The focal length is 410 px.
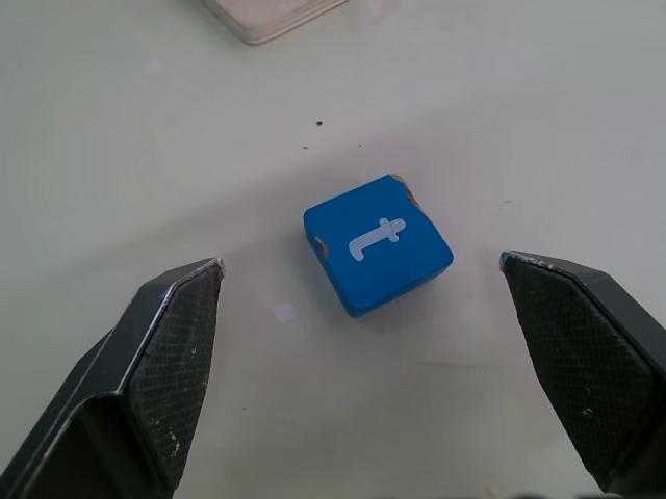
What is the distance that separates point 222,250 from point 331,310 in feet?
0.114

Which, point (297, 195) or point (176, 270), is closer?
point (176, 270)

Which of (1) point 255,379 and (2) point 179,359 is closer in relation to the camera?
(2) point 179,359

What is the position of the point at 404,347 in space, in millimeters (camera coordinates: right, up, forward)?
(20, -25, 104)

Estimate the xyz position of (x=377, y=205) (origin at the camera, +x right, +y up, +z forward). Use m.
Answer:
(0.013, 0.012, 0.111)

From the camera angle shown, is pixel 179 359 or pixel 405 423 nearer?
pixel 179 359

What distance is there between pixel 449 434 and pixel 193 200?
0.092 metres

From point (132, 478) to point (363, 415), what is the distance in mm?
51

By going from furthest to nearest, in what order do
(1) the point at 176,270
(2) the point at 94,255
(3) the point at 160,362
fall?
1. (2) the point at 94,255
2. (1) the point at 176,270
3. (3) the point at 160,362

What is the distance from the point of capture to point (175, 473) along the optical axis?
6.8 centimetres

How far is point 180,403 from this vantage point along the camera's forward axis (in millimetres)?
72

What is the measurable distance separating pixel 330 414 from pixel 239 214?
0.200ft

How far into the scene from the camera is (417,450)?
89 millimetres

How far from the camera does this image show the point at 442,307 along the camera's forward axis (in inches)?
4.32

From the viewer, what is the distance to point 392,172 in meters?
0.130

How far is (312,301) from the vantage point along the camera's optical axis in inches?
4.33

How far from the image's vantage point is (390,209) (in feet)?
0.362

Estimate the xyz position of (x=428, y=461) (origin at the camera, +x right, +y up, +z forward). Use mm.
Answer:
(22, -45, 87)

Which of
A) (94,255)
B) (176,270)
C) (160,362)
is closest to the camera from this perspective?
(160,362)

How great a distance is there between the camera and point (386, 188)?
0.113 m

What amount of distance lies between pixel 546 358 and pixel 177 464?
7.2 cm

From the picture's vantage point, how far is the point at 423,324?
0.353 ft
